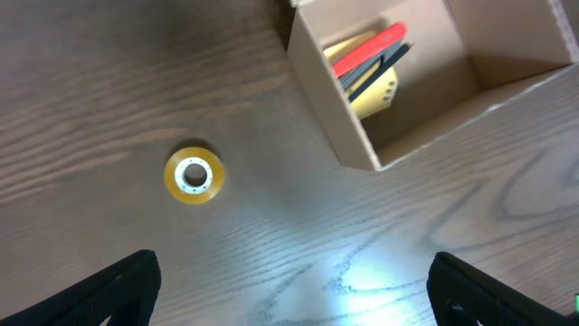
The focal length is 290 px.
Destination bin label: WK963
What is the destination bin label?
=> The destination bin label is WK963.
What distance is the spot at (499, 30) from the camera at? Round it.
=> The depth is 11 inches.
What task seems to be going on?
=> The gripper seems to be about to pick up the tape roll, perhaps to put it in the box.
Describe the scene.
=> A wooden surface with visible grain holds a small yellow roll of tape with a white core. At the upper right is an open cardboard box with red, dark and yellow items inside. Two black gripper fingers show at the bottom corners, and light reflects off the surface near the lower right.
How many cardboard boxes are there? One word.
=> One
